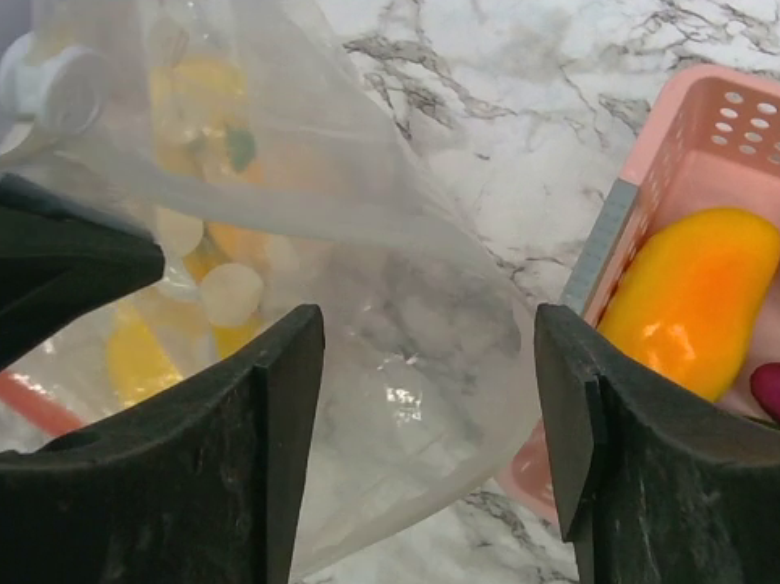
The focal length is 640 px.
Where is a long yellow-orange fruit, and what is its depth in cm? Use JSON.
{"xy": [683, 308], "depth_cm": 28.7}
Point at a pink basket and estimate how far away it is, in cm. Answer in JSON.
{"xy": [763, 146], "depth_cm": 31.8}
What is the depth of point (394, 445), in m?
0.358
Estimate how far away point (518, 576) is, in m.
0.333
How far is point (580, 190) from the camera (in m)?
0.372
